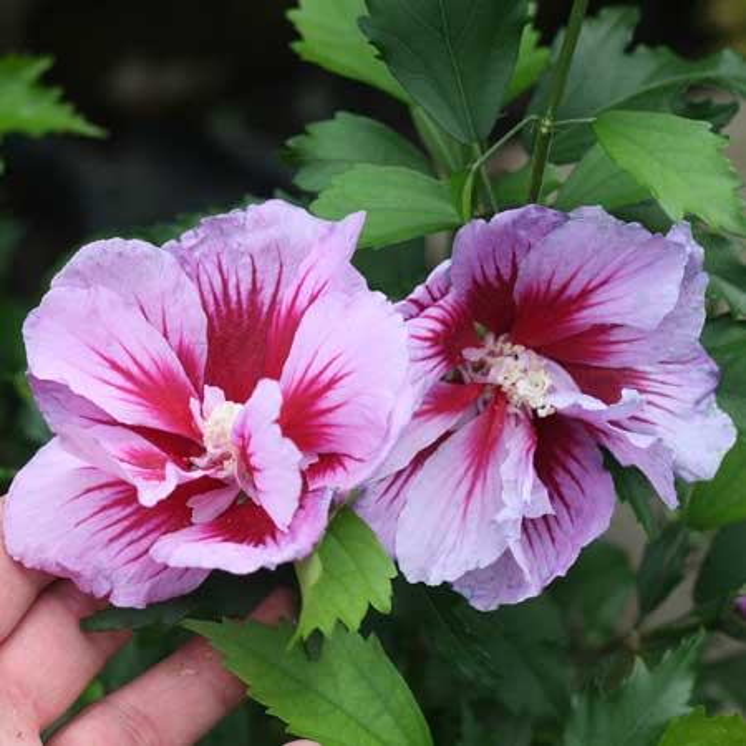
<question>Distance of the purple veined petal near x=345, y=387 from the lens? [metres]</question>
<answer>0.432</answer>
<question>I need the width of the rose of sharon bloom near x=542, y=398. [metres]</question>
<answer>0.094</answer>
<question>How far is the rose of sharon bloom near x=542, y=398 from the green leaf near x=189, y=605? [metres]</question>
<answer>0.098</answer>
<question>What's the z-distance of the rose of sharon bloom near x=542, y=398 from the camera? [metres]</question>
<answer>0.446</answer>
